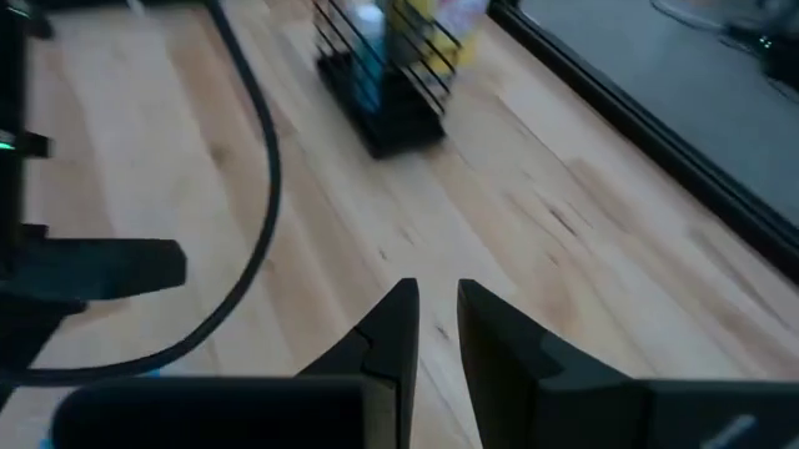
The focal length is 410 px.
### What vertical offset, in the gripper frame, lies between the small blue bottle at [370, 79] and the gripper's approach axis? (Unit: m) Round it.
up by 0.05

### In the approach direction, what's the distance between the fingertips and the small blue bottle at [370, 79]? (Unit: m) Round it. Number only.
0.31

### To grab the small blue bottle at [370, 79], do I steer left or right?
left

